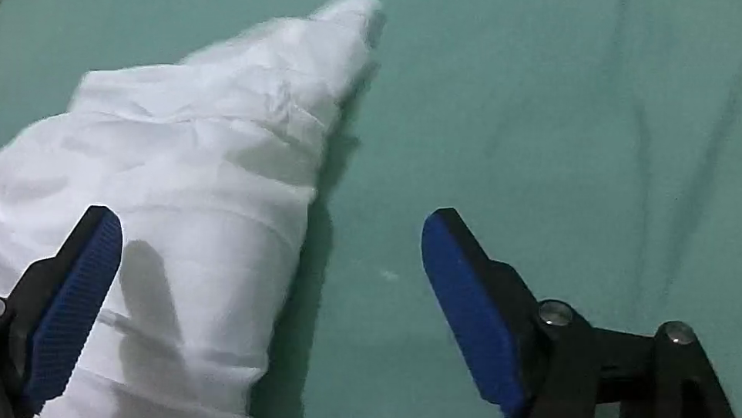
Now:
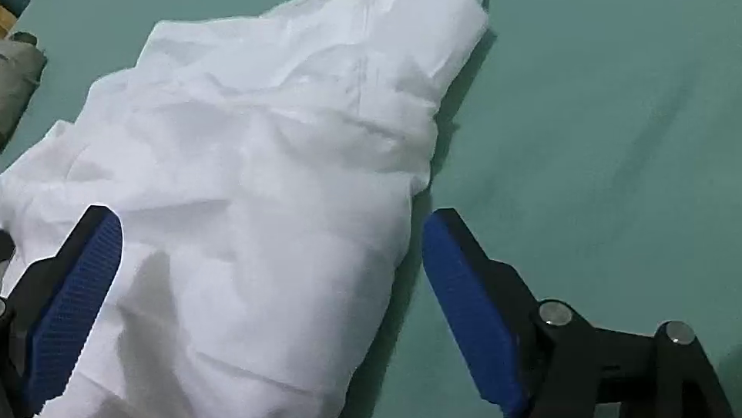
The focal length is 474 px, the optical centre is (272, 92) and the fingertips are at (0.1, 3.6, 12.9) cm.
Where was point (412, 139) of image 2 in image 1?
[307, 156]
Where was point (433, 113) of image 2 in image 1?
[324, 134]
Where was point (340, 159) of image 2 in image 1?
[249, 172]
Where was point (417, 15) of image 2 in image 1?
[308, 51]
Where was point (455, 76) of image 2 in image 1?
[344, 102]
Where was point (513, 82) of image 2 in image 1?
[391, 104]
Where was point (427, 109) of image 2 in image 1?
[314, 128]
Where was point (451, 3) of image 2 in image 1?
[343, 42]
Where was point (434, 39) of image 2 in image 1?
[328, 73]
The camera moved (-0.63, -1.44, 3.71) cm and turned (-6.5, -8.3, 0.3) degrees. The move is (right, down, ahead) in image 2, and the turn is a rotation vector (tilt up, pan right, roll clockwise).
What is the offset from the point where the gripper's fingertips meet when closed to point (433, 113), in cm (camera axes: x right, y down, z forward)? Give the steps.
In image 1: (324, 134)
Lens distortion: too large to triangulate
Depth ≈ 15.5 cm
Right of the camera ≈ 5.5 cm
Down from the camera ≈ 0.7 cm
From the fingertips = (right, down, depth) - fingertips = (5.5, 0.7, 15.5) - (0.1, 3.6, 12.9) = (5.4, -2.9, 2.6) cm
Between the fingers? no
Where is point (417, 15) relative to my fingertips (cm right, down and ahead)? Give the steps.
In image 1: (308, 51)
Lens distortion: too large to triangulate
Depth ≈ 17.4 cm
Right of the camera ≈ 5.5 cm
Down from the camera ≈ -2.9 cm
From the fingertips = (right, down, depth) - fingertips = (5.5, -2.9, 17.4) - (0.1, 3.6, 12.9) = (5.4, -6.5, 4.5) cm
Between the fingers? no
